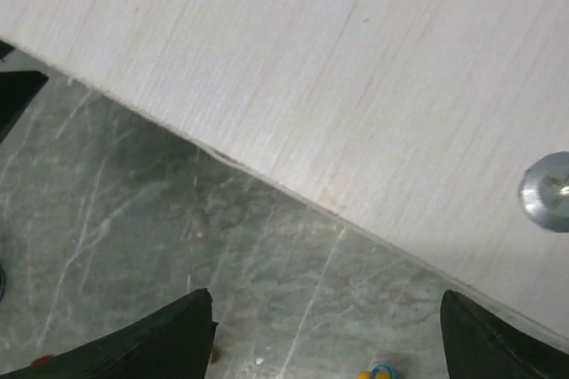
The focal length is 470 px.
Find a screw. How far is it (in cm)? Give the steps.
Pixel: (563, 191)
Endpoints: (564, 152), (564, 232)
Span in the image = 232 - 152 = 80 px
Actual span: about 1.1 cm
Distance = focal length * actual span / span in the image = 470 * 1.1 / 80 = 6.5 cm
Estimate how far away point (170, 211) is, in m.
0.492
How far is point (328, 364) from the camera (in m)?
0.434
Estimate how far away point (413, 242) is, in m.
0.072
